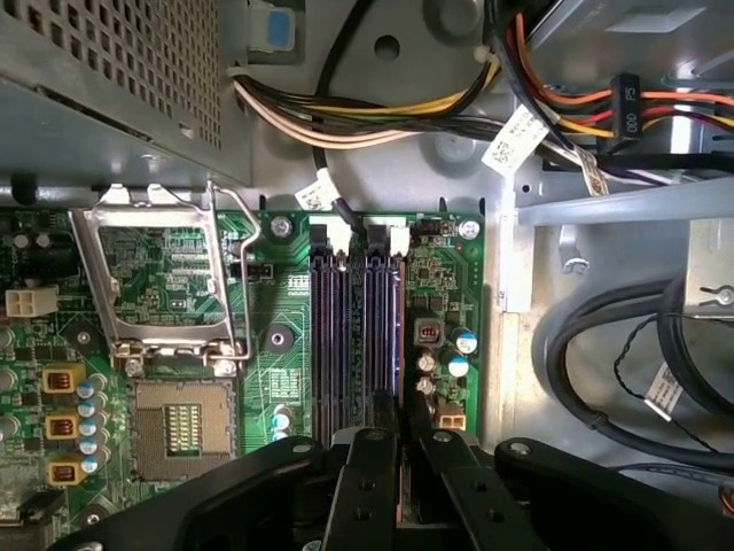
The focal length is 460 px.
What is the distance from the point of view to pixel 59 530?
181 mm

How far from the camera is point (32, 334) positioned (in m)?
0.17

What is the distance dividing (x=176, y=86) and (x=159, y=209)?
0.169ft

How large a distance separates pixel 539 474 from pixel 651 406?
0.13 meters

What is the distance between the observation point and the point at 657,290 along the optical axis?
0.18m

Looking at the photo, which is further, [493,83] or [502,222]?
[502,222]

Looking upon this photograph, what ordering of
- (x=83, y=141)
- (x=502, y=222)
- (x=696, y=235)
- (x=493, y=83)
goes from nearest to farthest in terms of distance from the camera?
1. (x=83, y=141)
2. (x=696, y=235)
3. (x=493, y=83)
4. (x=502, y=222)

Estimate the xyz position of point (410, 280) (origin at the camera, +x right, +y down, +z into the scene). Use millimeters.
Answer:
(16, 0, 175)

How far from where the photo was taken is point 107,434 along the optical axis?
0.18m

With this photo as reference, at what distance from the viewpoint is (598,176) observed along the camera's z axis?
0.468 ft

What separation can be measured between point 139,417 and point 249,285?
6.8 centimetres

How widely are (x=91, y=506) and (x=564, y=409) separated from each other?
0.20 meters

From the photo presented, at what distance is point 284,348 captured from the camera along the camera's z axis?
0.18 m

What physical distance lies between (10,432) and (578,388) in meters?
0.23

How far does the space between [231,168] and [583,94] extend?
0.13 meters

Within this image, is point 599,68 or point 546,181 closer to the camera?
point 599,68

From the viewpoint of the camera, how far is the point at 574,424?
200 millimetres

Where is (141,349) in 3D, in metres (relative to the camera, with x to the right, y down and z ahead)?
(-0.085, 0.026, 0.169)

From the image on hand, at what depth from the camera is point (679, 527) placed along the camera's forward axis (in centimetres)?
7.6

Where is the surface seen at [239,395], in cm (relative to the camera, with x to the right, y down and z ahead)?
(-5.1, 4.5, 17.9)

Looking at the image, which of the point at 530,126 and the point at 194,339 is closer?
the point at 530,126

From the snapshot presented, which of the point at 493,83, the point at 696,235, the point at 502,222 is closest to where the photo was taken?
the point at 696,235

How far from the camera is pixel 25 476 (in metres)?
0.18
